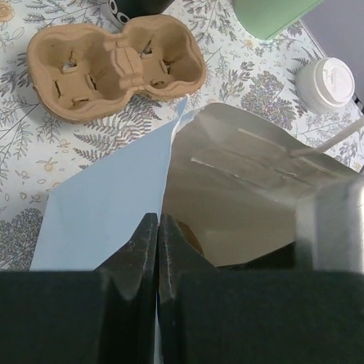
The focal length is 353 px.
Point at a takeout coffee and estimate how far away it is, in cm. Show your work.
Location: (326, 85)
Edge pixels: (299, 97), (352, 73)
Span in the image = sqrt((352 - 299)^2 + (97 - 73)^2) = 58 px
Actual span ≈ 9.9 cm
Distance = focal length * actual span / span in the image = 353 * 9.9 / 58 = 60.3 cm
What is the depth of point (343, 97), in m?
0.59
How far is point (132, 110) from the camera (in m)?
0.45
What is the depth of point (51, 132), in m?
0.40
